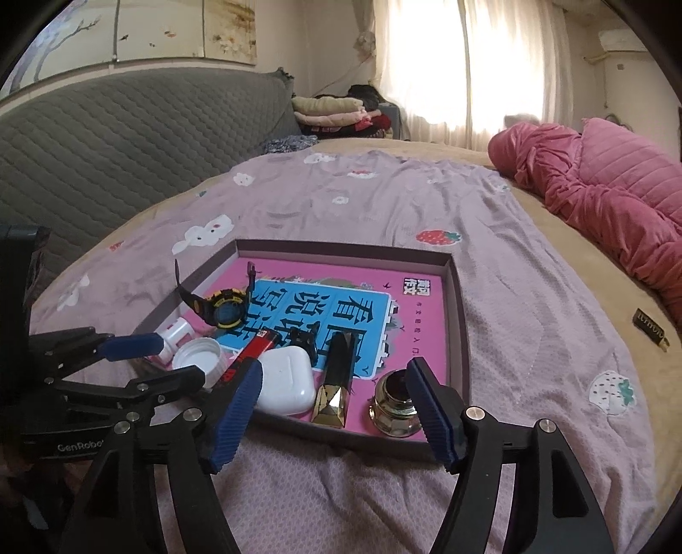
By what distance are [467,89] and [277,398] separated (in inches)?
113.85

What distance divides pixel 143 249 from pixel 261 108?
126.5cm

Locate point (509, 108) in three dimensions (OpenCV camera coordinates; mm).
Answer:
(1748, -1867, 1732)

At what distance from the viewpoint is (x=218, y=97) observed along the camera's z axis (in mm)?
899

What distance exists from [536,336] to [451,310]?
0.106 metres

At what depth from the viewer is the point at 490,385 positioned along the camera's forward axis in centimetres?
18.0

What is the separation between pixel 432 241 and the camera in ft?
1.287

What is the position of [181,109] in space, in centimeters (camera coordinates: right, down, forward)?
(-61.8, -72.9, 72.3)

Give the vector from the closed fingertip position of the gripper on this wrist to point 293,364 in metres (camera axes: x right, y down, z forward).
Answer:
(-0.033, 0.017, 0.062)

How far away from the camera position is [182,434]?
0.062 metres

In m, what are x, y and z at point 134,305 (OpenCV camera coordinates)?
(-0.298, 0.020, 0.304)

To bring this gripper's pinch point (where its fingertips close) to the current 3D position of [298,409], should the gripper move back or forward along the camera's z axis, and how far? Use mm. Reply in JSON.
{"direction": "forward", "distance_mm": 39}

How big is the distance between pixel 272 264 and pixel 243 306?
0.116 metres

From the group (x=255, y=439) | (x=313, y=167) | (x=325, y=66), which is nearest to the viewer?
(x=255, y=439)

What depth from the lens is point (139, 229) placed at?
1.648 feet

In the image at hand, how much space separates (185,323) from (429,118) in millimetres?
2861

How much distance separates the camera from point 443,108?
2.011 metres

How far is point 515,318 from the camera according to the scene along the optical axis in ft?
0.796

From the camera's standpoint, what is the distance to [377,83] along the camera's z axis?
2.044 metres

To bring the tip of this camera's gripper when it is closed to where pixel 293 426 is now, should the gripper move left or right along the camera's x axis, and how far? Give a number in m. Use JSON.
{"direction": "left", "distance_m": 0.029}

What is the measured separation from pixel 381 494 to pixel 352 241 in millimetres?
340

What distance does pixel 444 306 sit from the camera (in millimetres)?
262

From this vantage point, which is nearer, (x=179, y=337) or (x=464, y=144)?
(x=179, y=337)

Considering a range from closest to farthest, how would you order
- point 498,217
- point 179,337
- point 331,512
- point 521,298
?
point 331,512, point 179,337, point 521,298, point 498,217

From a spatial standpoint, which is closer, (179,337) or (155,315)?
(179,337)

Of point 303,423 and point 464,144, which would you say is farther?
point 464,144

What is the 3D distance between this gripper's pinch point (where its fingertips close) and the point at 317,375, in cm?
8.4
